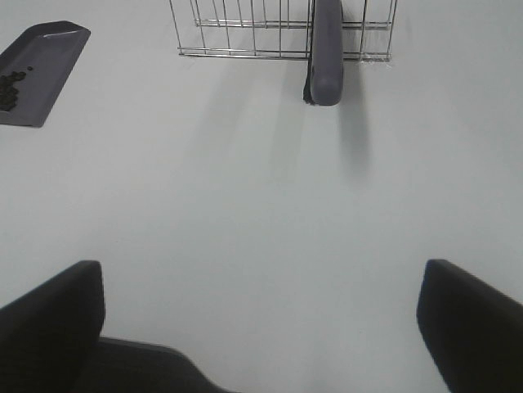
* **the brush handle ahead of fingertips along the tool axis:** 10.2 in
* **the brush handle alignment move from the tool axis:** 2.4 in to the right, then 2.2 in up
